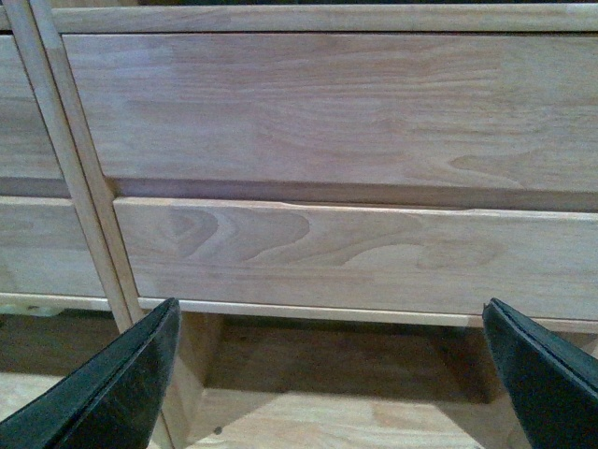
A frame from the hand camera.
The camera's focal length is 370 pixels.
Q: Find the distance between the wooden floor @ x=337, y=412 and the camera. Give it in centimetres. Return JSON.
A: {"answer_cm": 74.2}
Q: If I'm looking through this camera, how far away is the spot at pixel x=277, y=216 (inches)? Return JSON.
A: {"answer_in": 15.6}
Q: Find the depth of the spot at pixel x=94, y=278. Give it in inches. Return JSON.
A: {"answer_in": 18.6}
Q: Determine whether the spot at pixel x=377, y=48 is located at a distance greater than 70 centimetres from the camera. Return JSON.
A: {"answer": false}
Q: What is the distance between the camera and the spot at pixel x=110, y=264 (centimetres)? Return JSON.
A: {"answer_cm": 45.2}
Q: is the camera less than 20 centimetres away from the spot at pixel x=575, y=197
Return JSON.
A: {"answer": false}
